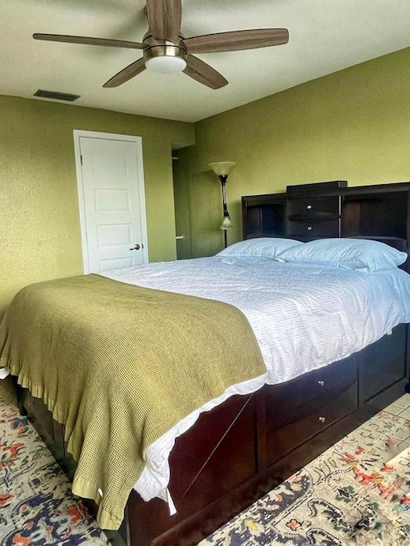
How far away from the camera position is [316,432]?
6.99 feet

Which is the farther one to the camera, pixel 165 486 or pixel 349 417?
pixel 349 417

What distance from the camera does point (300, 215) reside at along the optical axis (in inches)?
141

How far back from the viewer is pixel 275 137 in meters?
3.88

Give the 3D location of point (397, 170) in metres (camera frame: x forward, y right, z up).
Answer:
(2.95, 1.50, 0.80)

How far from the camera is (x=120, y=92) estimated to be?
357 cm

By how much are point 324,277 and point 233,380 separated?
1075mm

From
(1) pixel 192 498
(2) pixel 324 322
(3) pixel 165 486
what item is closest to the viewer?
(3) pixel 165 486

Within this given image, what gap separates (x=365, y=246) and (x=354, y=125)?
1.19 metres

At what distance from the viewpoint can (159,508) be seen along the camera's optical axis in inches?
58.0

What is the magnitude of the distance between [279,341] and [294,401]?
1.36 ft

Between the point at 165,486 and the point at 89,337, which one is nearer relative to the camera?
the point at 165,486

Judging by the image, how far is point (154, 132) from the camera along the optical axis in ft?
15.0

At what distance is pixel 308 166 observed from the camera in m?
3.61

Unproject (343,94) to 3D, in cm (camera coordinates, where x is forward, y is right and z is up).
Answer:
(322, 118, 153)

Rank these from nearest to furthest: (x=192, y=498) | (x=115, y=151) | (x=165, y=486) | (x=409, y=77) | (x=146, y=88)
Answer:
1. (x=165, y=486)
2. (x=192, y=498)
3. (x=409, y=77)
4. (x=146, y=88)
5. (x=115, y=151)

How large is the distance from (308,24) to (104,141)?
250 centimetres

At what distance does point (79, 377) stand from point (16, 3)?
1988 millimetres

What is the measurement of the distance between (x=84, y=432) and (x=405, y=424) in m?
2.01

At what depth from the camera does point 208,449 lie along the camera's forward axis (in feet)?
5.32

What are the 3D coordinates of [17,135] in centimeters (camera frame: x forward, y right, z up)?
(363, -177, 131)

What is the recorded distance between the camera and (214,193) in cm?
485

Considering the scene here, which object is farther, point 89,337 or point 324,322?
point 324,322
